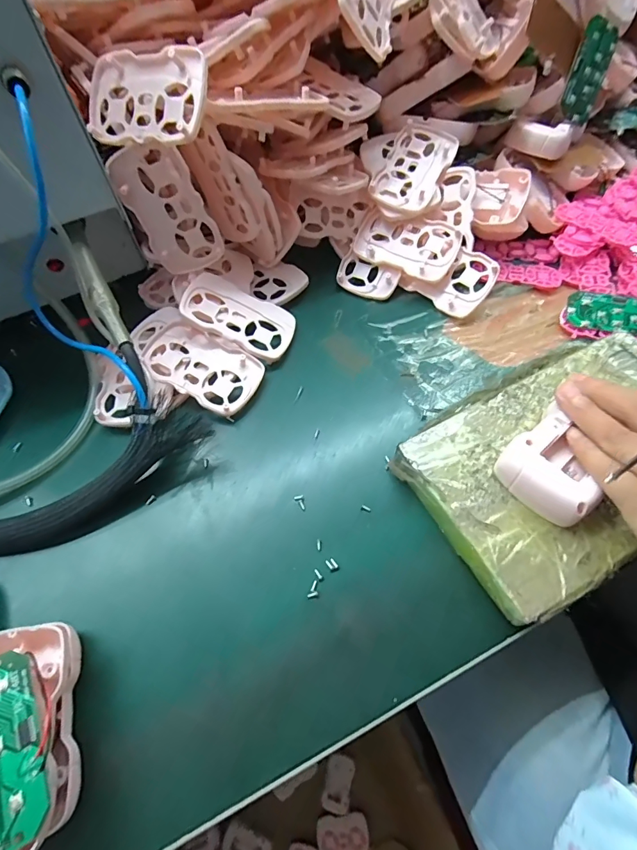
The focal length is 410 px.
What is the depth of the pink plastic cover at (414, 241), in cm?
36.2
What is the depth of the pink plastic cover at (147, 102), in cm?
26.3
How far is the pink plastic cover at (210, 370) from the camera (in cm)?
31.5
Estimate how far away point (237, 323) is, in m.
0.326
